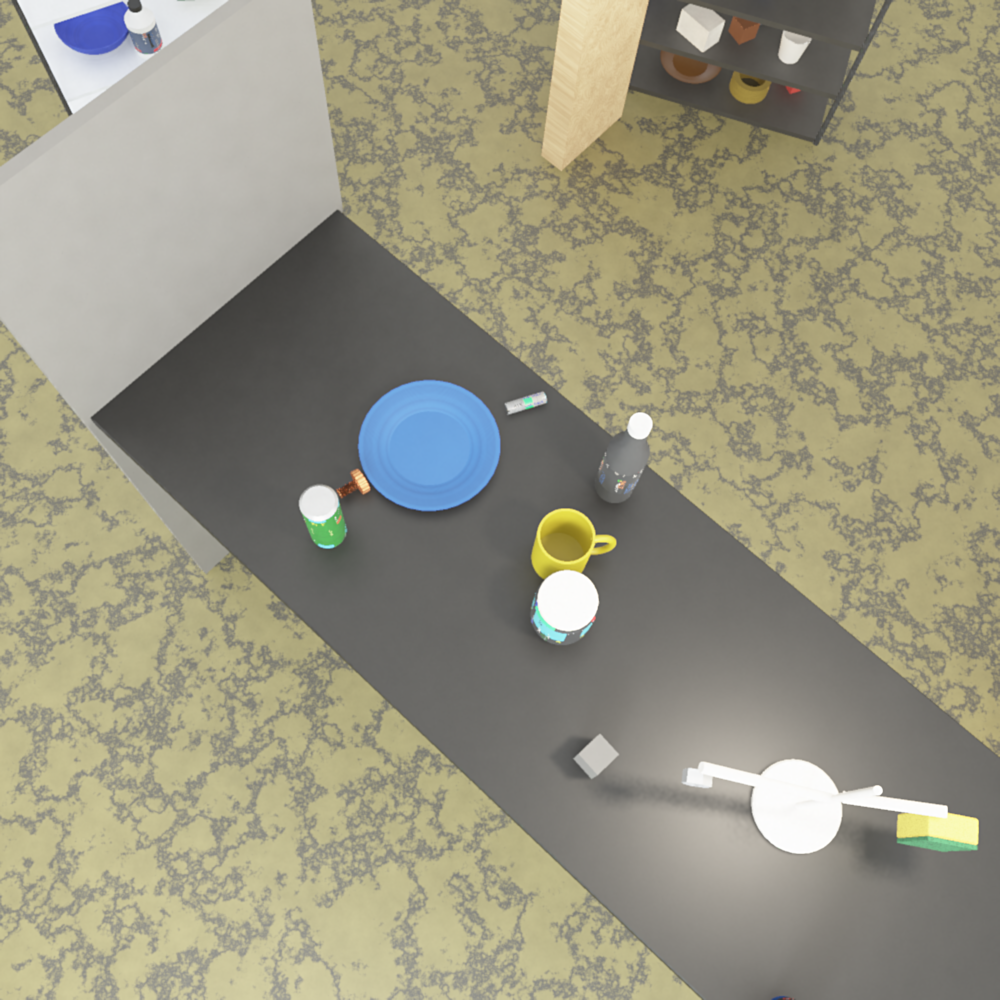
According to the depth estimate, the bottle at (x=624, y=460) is 4.7 ft from the camera.
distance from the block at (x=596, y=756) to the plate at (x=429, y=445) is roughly 1.7 ft
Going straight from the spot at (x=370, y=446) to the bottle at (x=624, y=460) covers 1.3 ft.
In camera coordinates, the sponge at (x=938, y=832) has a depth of 4.0 ft.
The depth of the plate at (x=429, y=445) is 5.2 ft.
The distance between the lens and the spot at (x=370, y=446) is 5.1 ft.
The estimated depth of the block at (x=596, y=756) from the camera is 4.5 ft.
